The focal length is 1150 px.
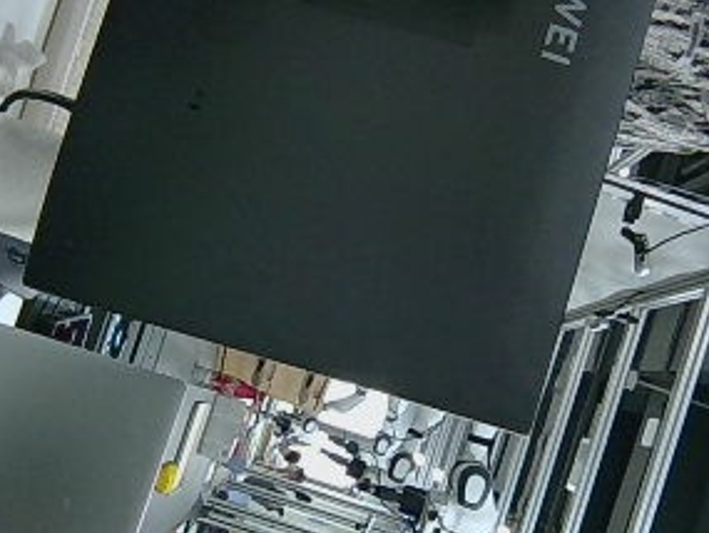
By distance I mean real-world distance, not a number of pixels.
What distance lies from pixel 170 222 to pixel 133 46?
0.363 feet

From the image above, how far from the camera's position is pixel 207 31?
0.71 meters

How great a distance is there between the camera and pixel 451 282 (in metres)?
0.67

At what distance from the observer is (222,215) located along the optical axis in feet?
2.27

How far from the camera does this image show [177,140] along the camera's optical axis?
27.65 inches

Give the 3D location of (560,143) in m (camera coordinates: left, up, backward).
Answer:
(-0.122, 0.072, -0.684)

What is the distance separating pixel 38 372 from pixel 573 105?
395 mm

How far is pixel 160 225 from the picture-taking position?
696 millimetres

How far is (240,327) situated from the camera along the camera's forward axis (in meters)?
0.68

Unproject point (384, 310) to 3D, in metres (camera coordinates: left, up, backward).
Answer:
(-0.017, -0.026, -0.674)

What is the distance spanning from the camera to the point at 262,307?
0.68 meters

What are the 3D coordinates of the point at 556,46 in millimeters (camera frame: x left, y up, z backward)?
(-119, 130, -694)

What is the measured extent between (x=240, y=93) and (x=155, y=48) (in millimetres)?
59

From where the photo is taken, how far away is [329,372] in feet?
2.20

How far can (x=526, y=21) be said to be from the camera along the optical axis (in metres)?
0.70

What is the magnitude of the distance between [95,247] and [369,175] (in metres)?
0.17

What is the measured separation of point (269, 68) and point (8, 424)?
0.30 metres

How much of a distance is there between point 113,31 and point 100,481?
0.940 feet
